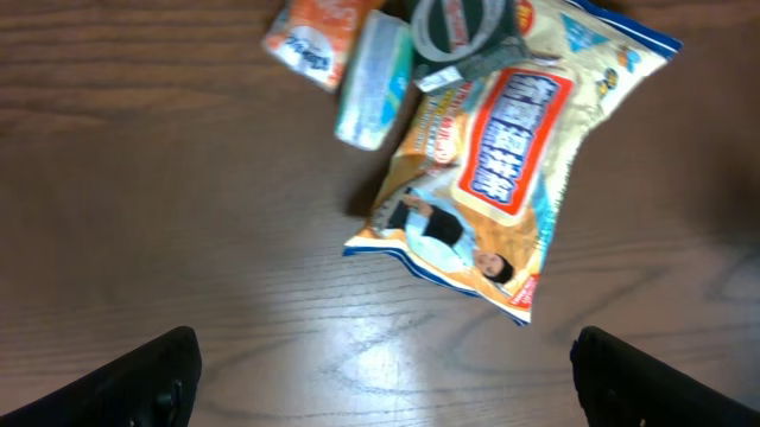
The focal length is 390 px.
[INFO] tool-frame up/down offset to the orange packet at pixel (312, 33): up 68 mm
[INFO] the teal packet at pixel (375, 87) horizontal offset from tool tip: left 3 mm
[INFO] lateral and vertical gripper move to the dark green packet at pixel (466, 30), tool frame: right 47 mm / up 70 mm
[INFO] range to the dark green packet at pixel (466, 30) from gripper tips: 188 mm
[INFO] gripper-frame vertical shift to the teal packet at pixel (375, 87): up 41 mm
